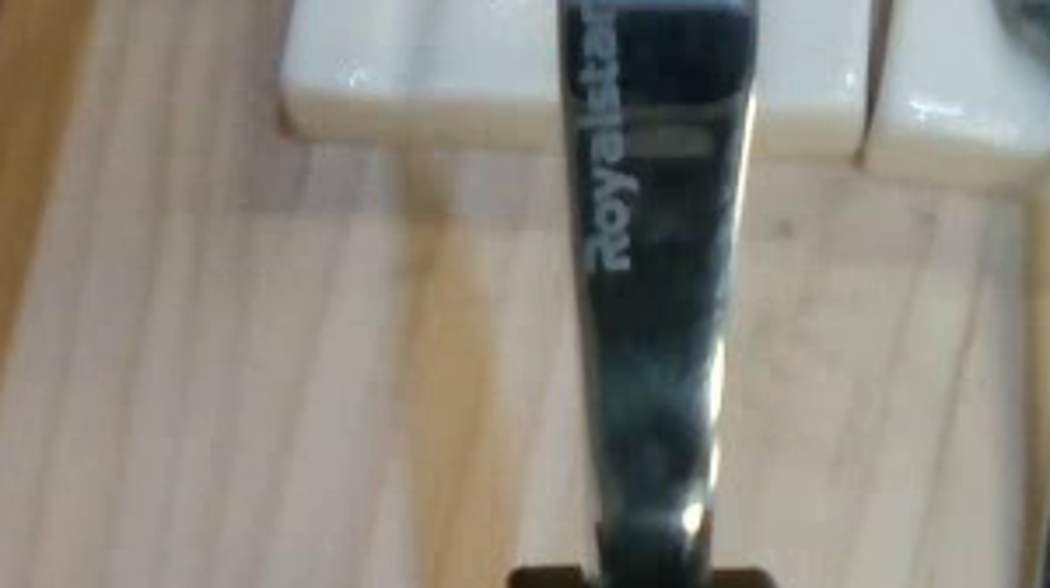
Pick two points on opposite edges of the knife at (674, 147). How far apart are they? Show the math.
True span ≈ 1.4 cm
Edges: (568, 147), (743, 147)
Apparent span = 743 - 568 = 175 px
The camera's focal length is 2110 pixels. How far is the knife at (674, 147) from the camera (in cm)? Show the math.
Distance from the camera = focal length * true span / apparent span = 2110 * 1.4 / 175 = 16.9 cm
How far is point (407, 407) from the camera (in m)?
0.39
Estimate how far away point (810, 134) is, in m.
0.38
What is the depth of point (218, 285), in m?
0.41
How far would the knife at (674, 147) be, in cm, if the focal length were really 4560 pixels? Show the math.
Distance from the camera = focal length * true span / apparent span = 4560 * 1.4 / 175 = 36.5 cm
